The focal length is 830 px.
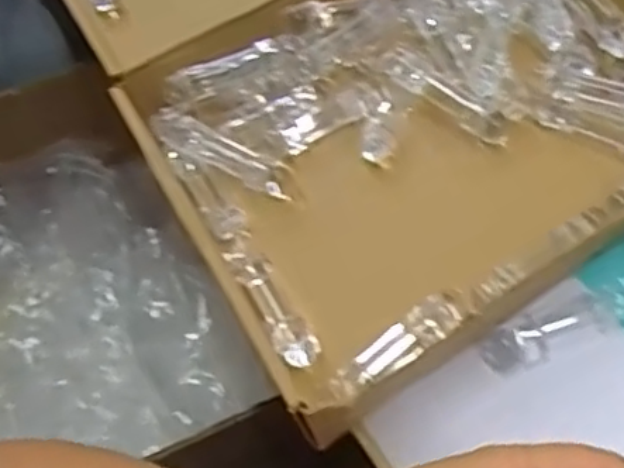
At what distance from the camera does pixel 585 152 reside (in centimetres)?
51.2

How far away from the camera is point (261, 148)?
1.838ft

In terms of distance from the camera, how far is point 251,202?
549mm

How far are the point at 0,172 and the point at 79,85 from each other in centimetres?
13.4

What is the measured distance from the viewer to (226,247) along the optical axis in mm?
513

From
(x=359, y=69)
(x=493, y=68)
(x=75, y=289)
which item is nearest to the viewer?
(x=493, y=68)

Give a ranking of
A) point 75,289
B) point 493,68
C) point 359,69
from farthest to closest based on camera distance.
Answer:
1. point 75,289
2. point 359,69
3. point 493,68

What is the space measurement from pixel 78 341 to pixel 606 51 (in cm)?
53.7

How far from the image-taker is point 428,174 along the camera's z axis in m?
0.54

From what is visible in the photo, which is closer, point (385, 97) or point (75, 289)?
point (385, 97)

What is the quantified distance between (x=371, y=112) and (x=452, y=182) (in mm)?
74

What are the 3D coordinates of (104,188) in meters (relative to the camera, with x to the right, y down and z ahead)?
(-0.201, -0.048, 0.854)

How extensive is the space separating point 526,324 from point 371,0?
268 mm

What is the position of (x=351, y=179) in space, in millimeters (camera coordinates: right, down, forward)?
(27, -36, 546)

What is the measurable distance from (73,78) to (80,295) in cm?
21.1

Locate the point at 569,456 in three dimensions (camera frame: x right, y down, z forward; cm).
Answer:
(8.6, 7.4, 27.7)

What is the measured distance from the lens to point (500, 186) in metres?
0.53

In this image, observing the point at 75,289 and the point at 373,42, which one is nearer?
the point at 373,42

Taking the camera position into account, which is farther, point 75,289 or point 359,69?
point 75,289

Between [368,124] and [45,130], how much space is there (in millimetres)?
444

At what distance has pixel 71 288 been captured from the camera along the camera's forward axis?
865 mm

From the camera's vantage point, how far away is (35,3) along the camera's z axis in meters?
0.98

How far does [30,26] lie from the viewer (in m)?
0.97
